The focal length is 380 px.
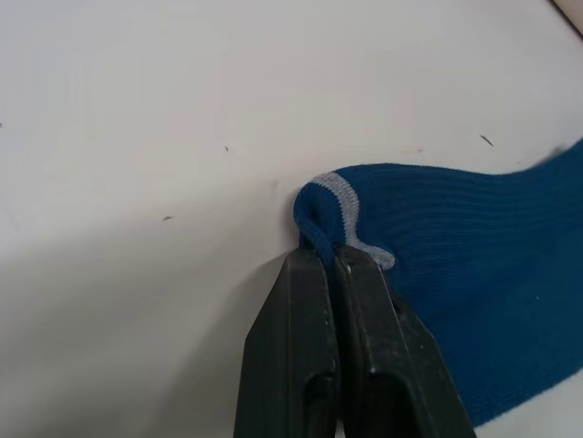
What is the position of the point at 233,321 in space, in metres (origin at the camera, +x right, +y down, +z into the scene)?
(-0.014, 0.025, 0.094)

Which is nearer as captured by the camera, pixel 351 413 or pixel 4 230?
pixel 351 413

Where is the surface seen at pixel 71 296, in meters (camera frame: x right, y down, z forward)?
(-0.050, 0.018, 0.085)

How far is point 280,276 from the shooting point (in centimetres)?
7.6

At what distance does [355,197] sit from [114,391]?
73mm

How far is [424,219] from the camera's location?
11.2 cm

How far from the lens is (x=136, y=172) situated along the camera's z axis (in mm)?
101

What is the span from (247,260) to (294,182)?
0.03 metres

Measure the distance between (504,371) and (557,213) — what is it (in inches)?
3.04

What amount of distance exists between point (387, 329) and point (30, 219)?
8.3 centimetres

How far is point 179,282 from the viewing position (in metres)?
0.09

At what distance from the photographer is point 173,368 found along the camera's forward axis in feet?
0.28

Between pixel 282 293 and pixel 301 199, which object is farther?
pixel 301 199

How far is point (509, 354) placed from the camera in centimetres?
10.4

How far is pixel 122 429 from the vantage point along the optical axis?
0.08m

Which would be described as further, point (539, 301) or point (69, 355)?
point (539, 301)

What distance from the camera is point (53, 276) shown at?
85 mm

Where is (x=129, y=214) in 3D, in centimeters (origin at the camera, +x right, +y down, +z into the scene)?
(-4.2, -0.1, 9.6)

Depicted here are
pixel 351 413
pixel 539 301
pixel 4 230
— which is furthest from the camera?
pixel 539 301

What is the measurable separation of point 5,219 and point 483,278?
129 mm

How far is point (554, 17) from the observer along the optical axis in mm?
307

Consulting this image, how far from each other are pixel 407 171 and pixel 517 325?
0.06 metres

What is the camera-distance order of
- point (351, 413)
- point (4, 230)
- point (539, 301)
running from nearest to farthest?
point (351, 413) → point (4, 230) → point (539, 301)
